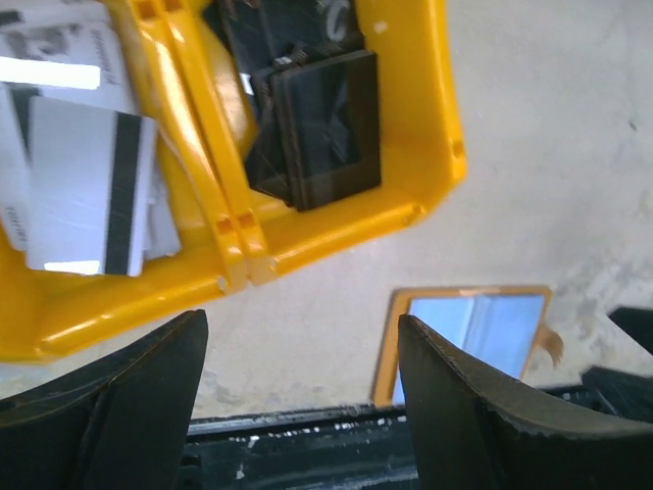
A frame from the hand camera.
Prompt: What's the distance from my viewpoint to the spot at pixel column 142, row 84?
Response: around 22.1 centimetres

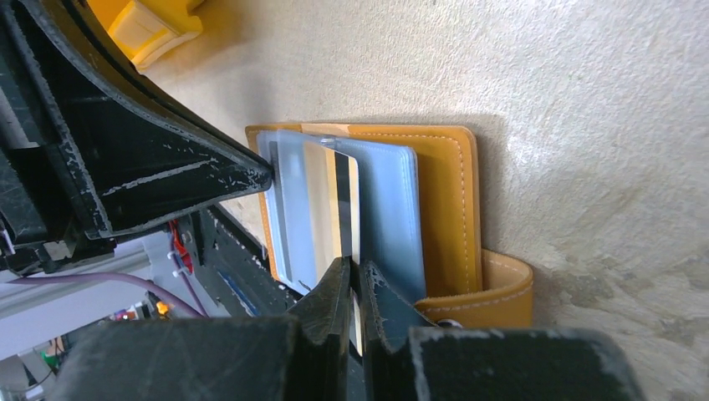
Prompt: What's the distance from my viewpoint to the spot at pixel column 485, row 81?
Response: around 10.5 centimetres

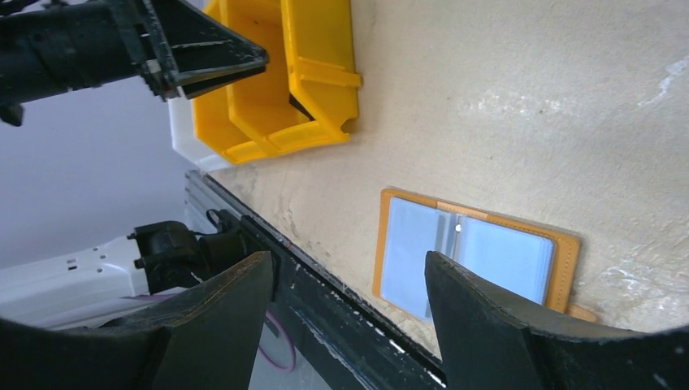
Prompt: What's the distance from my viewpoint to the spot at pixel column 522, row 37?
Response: around 21.9 centimetres

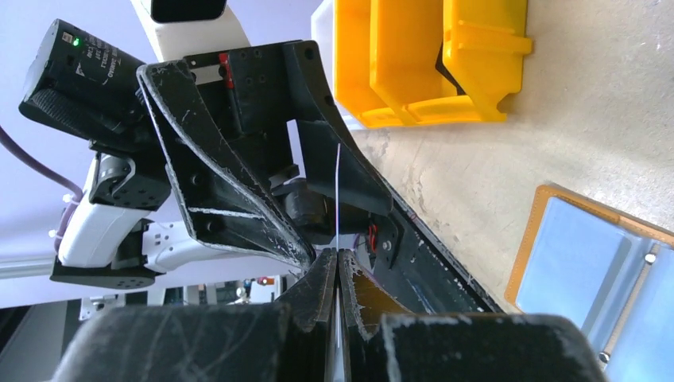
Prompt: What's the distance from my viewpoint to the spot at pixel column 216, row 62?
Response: around 19.9 centimetres

